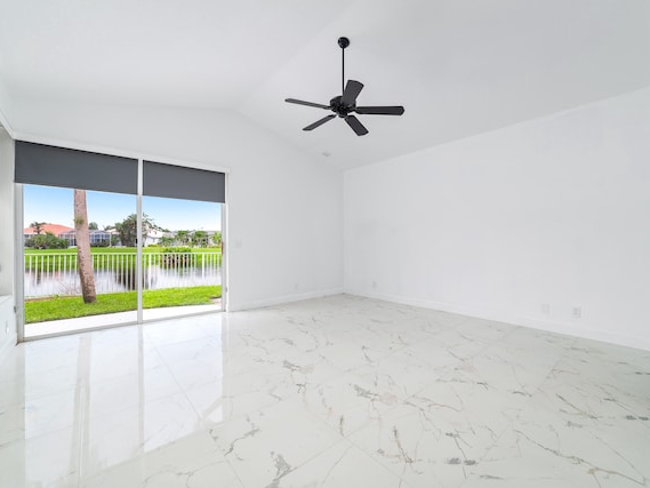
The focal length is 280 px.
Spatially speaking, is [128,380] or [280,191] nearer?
[128,380]

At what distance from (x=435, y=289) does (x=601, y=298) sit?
6.81ft

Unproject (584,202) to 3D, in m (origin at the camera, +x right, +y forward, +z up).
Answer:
(3.17, 3.31, 0.50)

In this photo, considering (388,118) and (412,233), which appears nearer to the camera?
(388,118)

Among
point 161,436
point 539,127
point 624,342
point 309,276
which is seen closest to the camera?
point 161,436

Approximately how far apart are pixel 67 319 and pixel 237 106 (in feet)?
13.9

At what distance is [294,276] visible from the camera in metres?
5.64

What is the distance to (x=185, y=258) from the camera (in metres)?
5.99

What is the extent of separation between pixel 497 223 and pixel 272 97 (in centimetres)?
389

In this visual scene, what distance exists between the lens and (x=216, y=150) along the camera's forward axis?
15.5ft

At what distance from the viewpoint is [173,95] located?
3862 millimetres

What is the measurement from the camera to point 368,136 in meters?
4.86

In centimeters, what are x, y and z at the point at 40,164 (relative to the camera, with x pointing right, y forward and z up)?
(-339, 345, 96)

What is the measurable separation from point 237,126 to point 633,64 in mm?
5117

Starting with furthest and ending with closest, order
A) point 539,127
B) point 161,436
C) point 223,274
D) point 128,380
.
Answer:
point 223,274 → point 539,127 → point 128,380 → point 161,436

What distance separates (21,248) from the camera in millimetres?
3357

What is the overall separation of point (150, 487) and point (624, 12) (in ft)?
15.1

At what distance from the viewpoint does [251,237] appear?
5.08 meters

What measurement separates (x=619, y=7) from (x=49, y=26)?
15.0ft

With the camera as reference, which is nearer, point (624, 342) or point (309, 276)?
point (624, 342)

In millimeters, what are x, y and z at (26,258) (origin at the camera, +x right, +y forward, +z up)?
(-4071, 3959, -202)

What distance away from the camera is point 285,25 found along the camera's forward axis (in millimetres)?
2822

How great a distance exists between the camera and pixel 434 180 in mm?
4788
